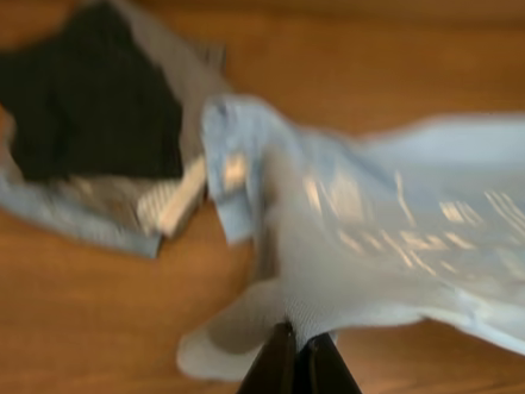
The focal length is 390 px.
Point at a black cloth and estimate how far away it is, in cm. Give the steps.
Location: (79, 86)
Edges: (16, 133), (165, 80)
Size in the image = sqrt((165 - 16)^2 + (133 - 80)^2) = 158 px
True size ≈ 16.7 cm
Distance from the camera = focal length * true size / size in the image = 390 * 16.7 / 158 = 41.2 cm
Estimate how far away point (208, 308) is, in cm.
48.8
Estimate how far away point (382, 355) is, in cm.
48.4
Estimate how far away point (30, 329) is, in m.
0.470
